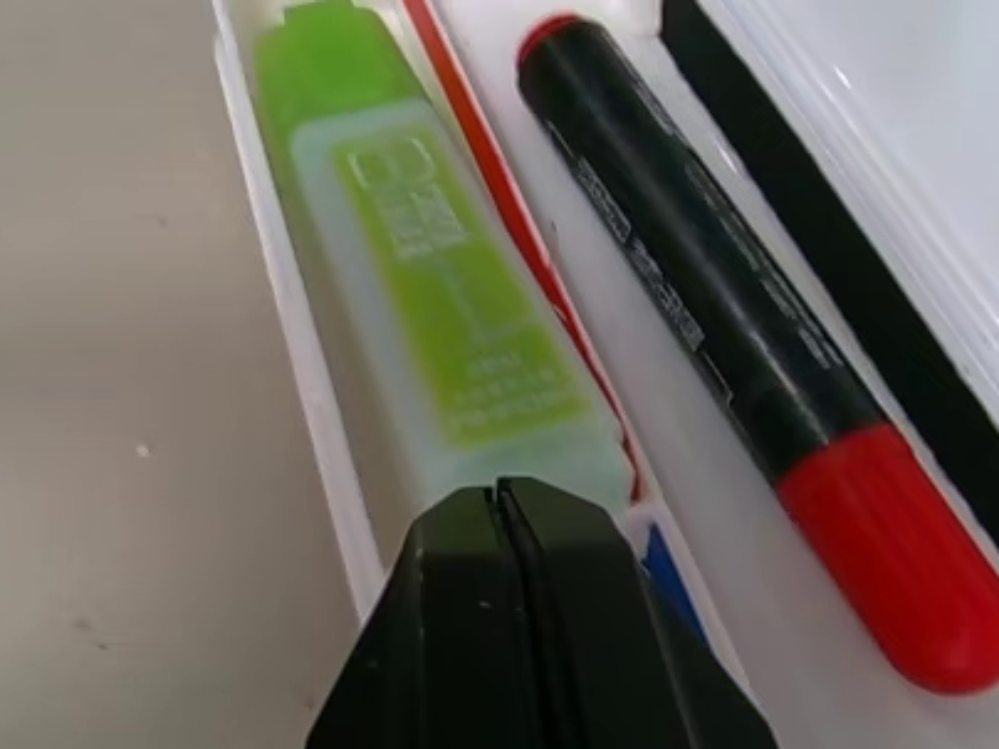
* **the red marker located at (940, 614) end-to-end length:** 5 inches
* **the green marker located at (485, 386) depth (from camera):** 5 inches
* **the lid located at (985, 21) to the green marker located at (485, 386) straight line:** 4 inches
